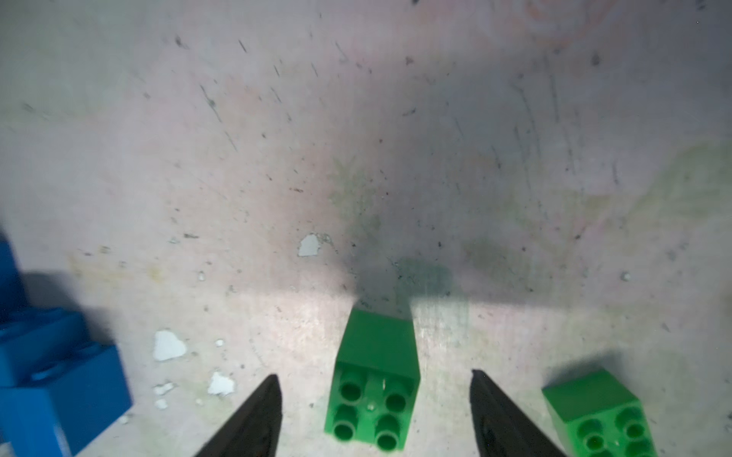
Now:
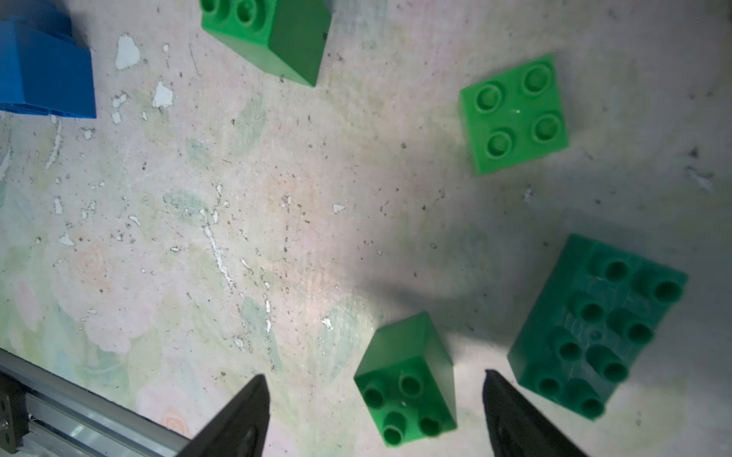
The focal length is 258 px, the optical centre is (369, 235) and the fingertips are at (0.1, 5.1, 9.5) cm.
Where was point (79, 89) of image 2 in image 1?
[114, 393]
